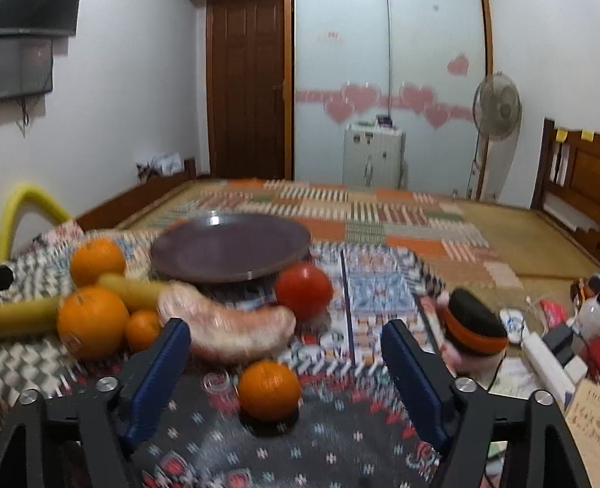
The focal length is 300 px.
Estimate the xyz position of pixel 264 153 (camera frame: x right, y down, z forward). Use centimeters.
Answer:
(-33.8, -87.3, 277.7)

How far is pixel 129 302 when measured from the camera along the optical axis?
0.21 metres

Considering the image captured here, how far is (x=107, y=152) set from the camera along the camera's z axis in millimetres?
1515

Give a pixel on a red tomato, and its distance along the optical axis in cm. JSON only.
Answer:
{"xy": [303, 291], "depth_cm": 23.3}

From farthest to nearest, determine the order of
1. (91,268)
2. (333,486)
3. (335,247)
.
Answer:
1. (335,247)
2. (91,268)
3. (333,486)

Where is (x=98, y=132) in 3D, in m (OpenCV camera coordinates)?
(-1.188, -0.671, 1.394)

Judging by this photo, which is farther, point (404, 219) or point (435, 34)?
point (435, 34)

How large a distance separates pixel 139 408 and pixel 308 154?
2.24 meters

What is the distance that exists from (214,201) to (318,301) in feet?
3.39

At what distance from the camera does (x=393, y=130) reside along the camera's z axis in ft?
5.50

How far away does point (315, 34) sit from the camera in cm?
178.7

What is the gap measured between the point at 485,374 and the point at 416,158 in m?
1.96

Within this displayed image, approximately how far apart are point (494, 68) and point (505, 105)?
0.61 m

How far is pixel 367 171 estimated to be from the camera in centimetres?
179.2

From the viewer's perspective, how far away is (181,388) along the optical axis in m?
0.17

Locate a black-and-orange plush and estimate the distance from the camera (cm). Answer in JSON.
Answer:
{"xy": [476, 327], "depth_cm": 36.3}

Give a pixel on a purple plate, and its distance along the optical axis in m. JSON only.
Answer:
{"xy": [231, 248], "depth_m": 0.361}

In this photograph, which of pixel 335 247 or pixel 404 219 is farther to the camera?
pixel 404 219

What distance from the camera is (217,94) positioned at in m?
2.60

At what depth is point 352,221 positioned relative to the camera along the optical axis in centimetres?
98.7
